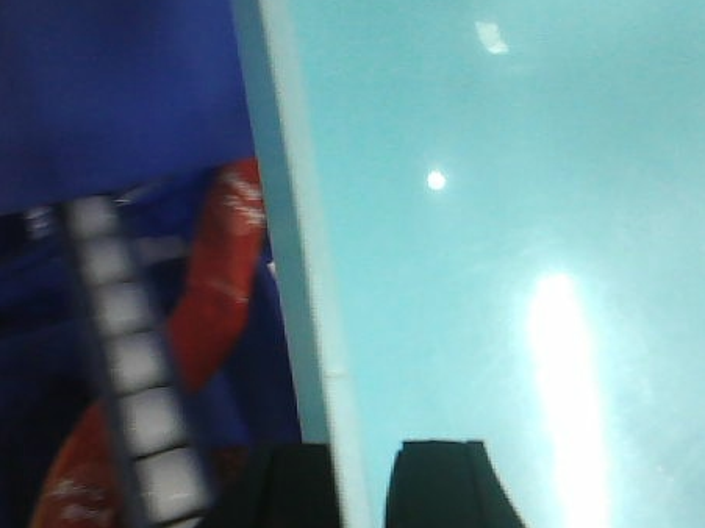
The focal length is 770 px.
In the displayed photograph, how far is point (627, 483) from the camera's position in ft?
0.69

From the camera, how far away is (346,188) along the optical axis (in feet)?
0.70

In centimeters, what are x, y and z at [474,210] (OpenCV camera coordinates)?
(3.4, -1.5, 21.8)

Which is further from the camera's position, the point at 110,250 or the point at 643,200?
the point at 110,250

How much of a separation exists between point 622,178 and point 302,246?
0.14 meters

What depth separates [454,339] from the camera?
0.680 ft

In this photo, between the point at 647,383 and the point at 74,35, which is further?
the point at 74,35

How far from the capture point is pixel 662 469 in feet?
0.71

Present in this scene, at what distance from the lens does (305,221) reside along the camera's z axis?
130 mm

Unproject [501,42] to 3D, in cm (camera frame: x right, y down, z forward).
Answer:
(4.4, -6.6, 23.0)

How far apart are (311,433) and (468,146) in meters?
0.12

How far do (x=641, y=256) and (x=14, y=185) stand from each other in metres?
0.35

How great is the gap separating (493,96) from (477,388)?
3.38 inches

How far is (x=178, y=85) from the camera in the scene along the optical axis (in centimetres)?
44.8

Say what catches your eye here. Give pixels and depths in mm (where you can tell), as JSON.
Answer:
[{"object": "roller strip", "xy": [122, 367], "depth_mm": 432}, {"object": "red packet", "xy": [224, 266]}, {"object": "blue bin", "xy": [579, 322], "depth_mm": 218}]

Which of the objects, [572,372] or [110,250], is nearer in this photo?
[572,372]

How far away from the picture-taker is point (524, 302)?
214 mm

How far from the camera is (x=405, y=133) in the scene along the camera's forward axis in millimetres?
217
